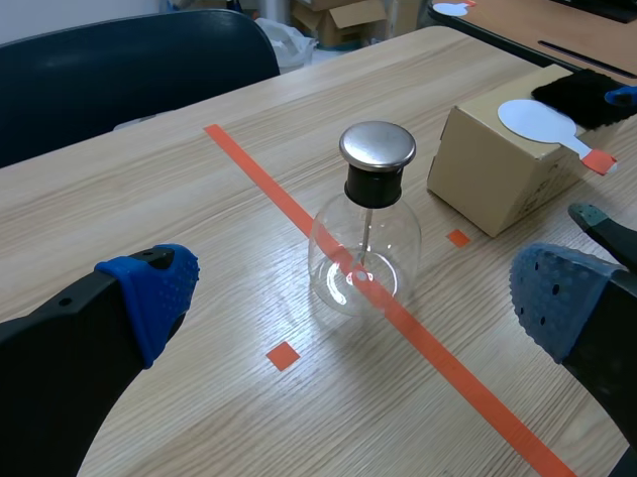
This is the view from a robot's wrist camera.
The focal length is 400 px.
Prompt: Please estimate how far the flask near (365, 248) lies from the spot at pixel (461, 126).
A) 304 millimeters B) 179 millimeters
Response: B

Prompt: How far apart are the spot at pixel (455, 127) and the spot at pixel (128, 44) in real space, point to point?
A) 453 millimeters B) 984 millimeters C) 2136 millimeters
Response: A

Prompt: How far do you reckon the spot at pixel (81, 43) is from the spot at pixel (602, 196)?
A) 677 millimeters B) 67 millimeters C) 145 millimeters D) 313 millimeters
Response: A

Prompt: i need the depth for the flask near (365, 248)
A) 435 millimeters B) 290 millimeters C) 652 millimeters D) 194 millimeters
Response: B

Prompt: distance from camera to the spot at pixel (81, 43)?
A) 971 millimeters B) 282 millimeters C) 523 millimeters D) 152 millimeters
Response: C

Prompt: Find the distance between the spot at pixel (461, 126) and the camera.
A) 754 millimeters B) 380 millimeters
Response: B

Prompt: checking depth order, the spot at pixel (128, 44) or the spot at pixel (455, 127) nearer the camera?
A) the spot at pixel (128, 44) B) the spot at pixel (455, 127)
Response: B

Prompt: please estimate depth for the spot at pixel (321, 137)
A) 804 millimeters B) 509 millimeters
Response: B

